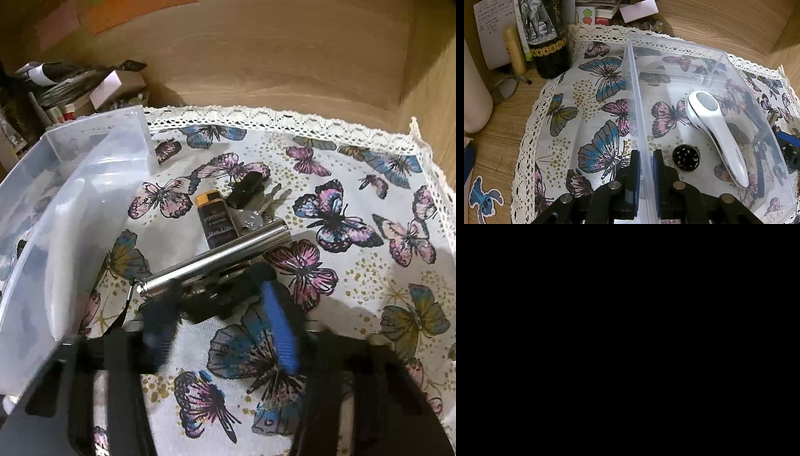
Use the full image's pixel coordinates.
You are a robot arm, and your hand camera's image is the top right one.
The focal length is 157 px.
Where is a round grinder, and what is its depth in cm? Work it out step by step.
Location: (685, 158)
Edges: (683, 171), (688, 144)
Apparent size = sqrt((688 - 683)**2 + (171 - 144)**2) = 27 px
True size ~ 3.1 cm
Distance from the camera = focal length * true size / apparent size = 157 * 3.1 / 27 = 18.0 cm
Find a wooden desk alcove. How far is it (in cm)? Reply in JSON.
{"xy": [761, 13], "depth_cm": 29.2}
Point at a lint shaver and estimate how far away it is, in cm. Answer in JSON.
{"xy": [718, 134], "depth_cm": 18.1}
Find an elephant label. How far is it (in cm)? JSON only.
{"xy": [543, 18], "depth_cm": 14.7}
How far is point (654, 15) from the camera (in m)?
0.330
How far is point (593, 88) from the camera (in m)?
0.221
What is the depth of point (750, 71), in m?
0.359
